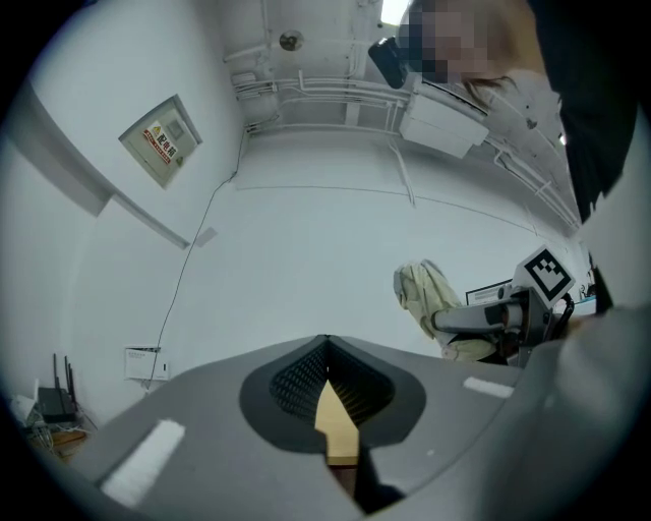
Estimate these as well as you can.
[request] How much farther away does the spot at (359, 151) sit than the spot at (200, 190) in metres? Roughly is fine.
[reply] 0.5
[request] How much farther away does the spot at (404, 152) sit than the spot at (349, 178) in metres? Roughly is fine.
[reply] 0.2
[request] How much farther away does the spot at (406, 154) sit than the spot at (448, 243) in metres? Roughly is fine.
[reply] 0.4
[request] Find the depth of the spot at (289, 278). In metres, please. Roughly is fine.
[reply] 1.0
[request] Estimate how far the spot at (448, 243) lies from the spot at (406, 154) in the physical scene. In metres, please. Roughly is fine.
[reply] 1.2
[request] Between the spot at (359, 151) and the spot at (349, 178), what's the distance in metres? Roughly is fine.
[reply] 0.5
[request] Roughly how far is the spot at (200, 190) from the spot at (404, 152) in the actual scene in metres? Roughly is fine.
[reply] 2.2
